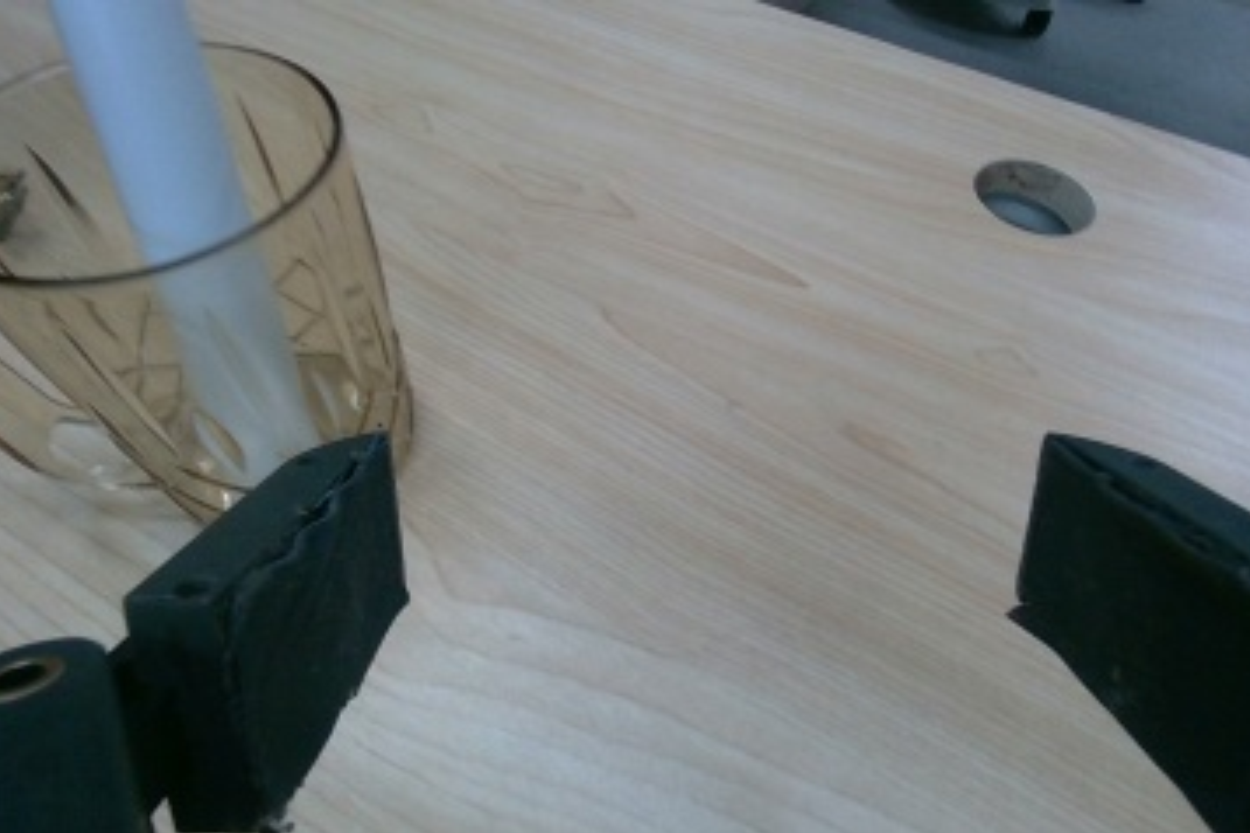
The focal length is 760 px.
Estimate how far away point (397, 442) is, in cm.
21.2
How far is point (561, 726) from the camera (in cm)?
18.2
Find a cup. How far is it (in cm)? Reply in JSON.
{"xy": [68, 390], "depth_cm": 15.0}
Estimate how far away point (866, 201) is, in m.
0.309
